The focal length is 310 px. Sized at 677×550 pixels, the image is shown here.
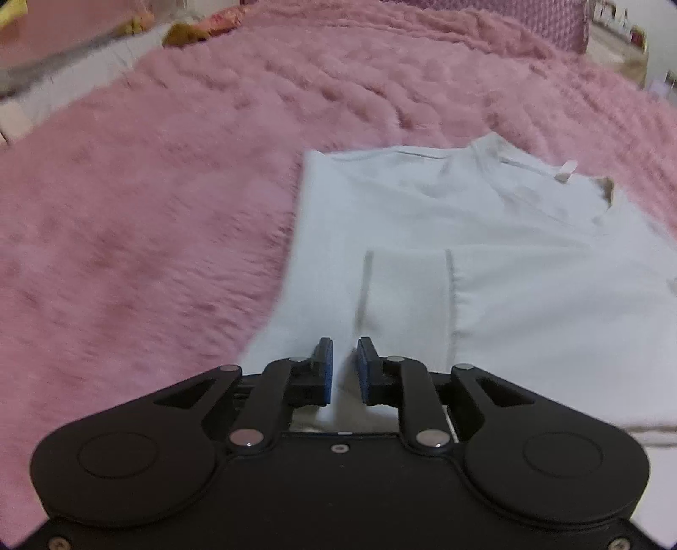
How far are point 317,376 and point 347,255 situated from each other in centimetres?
8.8

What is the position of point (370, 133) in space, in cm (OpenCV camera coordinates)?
(3.5, -14.4, 29.9)

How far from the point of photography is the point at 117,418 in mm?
54

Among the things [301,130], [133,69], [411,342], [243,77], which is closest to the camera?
[411,342]

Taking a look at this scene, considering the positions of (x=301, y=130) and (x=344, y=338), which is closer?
(x=344, y=338)

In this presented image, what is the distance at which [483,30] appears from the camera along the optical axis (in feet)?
2.53

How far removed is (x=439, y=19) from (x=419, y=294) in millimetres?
1191

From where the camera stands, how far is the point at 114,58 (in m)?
0.77

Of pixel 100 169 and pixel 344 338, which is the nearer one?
pixel 344 338

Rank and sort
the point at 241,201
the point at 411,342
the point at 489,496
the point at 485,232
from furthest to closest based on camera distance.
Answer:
the point at 241,201 > the point at 485,232 > the point at 411,342 > the point at 489,496

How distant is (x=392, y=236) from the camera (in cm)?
18.2

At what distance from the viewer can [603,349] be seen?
0.13 meters

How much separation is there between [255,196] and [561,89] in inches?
31.29

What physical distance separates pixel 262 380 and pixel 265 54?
0.68 m

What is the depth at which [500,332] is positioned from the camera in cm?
14.1

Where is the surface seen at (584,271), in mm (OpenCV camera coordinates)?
(156, -3, 154)

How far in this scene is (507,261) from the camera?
0.16 metres

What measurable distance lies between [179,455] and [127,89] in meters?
0.74

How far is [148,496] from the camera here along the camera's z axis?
0.118 ft

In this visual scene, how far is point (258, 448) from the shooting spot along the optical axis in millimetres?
54

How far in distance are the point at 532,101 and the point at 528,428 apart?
1.921 feet

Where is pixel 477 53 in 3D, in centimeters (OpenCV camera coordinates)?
(41.1, -64.2, 68.3)

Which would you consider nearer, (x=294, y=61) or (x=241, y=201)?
(x=241, y=201)
